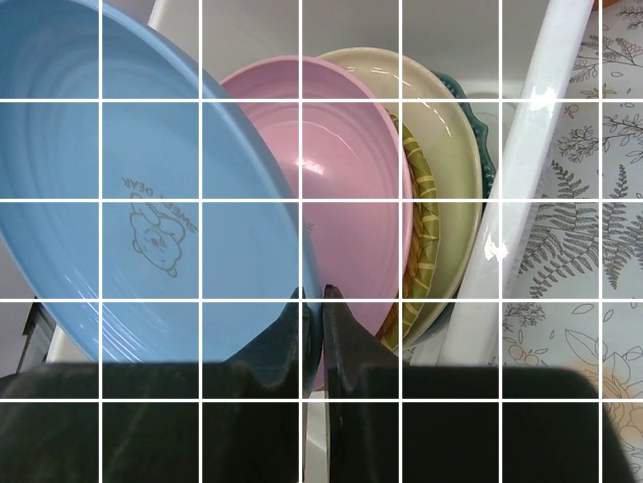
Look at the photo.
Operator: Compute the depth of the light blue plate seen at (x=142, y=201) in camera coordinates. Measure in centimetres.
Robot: ~17.7 cm
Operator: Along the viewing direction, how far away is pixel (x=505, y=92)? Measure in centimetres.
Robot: ~27.3 cm
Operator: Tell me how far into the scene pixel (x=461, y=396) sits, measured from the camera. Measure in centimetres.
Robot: ~3.2 cm
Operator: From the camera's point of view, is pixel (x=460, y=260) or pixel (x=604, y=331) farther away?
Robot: Pixel (x=604, y=331)
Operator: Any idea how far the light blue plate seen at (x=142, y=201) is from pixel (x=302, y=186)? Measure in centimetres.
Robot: ~8.8 cm
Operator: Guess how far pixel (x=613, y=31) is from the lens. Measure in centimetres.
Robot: ~26.3 cm
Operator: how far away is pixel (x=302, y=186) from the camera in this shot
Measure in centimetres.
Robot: ~22.9 cm
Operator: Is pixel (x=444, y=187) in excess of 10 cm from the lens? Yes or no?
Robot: Yes
